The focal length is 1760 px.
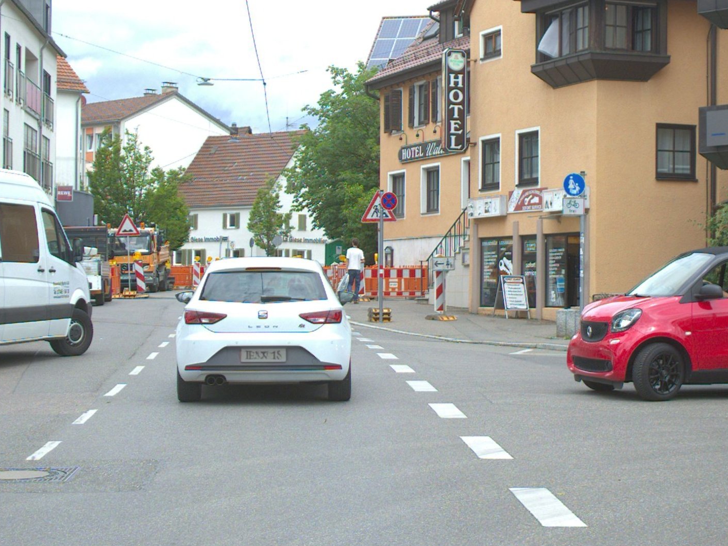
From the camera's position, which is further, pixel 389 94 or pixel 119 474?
pixel 389 94

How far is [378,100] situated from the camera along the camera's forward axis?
6893 cm

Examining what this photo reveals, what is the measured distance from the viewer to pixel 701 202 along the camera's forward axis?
1585 inches

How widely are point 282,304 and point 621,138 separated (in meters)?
24.1

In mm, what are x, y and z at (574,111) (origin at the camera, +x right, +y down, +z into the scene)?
(4906, -3740, 41059)

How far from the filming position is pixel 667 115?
3988cm

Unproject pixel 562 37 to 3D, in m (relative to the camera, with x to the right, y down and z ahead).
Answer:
(4.62, -5.44, 41.06)

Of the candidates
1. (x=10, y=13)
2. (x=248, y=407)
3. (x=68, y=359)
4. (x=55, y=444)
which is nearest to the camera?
(x=55, y=444)

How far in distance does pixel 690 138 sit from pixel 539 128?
12.9 feet

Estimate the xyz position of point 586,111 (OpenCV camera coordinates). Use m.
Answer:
(5.12, -3.70, 40.59)

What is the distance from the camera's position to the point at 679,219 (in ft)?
131

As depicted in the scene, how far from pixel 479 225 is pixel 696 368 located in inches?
1402

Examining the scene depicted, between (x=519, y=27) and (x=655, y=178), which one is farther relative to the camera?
(x=519, y=27)

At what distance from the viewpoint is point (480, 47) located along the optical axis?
5264 centimetres

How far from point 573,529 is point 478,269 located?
39716 mm

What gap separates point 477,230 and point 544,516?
43081mm

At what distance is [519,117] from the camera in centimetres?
4362

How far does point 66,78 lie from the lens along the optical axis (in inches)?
3032

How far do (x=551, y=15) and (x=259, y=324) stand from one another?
27.1 metres

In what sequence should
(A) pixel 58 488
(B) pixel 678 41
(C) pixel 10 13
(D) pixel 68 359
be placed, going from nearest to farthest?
(A) pixel 58 488, (D) pixel 68 359, (B) pixel 678 41, (C) pixel 10 13

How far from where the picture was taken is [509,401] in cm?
1771

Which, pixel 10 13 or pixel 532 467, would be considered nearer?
pixel 532 467

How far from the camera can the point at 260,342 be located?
53.8 feet
